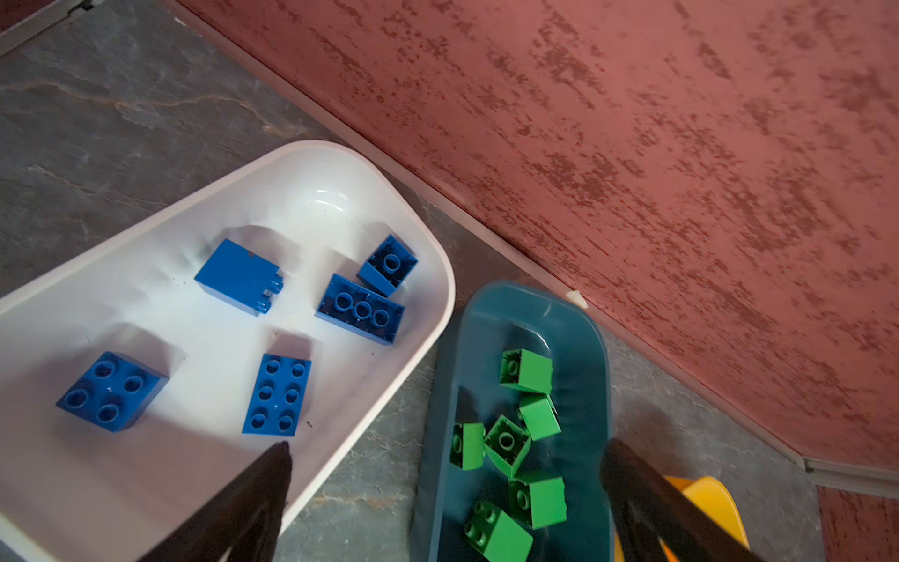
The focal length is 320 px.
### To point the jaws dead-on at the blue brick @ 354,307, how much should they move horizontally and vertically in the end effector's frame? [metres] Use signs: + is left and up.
0.070, -0.044

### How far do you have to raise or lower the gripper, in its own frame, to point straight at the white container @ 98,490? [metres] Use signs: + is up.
-0.084

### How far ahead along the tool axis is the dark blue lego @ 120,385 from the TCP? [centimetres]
7.8

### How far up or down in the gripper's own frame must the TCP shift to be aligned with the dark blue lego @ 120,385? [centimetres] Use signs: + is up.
-4.5

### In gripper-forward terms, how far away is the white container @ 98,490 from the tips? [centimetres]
4.5

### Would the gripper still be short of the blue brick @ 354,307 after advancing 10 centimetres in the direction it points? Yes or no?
yes

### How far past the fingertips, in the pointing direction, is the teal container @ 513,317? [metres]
0.214

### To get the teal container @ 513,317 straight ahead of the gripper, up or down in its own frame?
down

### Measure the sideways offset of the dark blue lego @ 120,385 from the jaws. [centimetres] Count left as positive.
18.6

